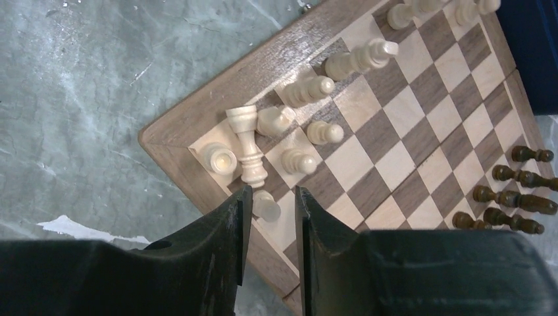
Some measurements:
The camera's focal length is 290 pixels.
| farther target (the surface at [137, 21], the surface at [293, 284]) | the surface at [293, 284] |
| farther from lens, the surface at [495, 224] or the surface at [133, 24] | the surface at [495, 224] |
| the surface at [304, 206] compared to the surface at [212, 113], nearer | the surface at [304, 206] |
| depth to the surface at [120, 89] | 172 mm |
